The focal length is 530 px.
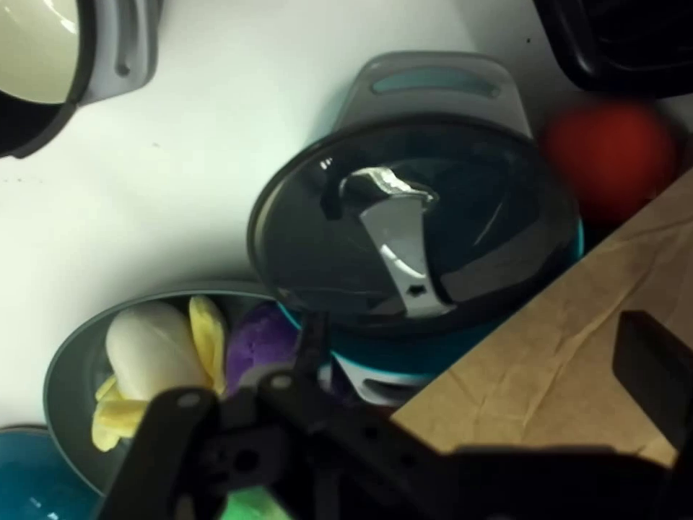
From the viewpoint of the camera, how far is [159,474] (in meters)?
0.089

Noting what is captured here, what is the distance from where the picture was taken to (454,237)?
15.8 centimetres

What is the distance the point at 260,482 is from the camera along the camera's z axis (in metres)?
0.118

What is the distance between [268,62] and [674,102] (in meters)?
0.174

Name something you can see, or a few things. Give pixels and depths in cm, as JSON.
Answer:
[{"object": "blue pot", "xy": [420, 354], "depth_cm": 19.8}]

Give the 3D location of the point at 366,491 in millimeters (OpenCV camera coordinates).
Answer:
(3, 37, 84)

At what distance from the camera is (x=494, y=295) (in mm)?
176

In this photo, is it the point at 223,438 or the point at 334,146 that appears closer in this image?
the point at 223,438

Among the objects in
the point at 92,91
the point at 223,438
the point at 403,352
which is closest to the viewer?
the point at 223,438

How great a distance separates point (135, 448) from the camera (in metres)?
0.096

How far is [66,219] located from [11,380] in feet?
0.509

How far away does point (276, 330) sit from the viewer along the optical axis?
0.250 m

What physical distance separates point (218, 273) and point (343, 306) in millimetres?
142

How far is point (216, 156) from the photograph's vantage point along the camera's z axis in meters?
0.258

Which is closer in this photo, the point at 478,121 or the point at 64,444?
the point at 478,121

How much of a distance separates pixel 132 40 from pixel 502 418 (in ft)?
0.579

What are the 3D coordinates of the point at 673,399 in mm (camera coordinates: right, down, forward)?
(80, 34, 126)

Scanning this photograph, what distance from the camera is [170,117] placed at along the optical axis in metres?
0.250
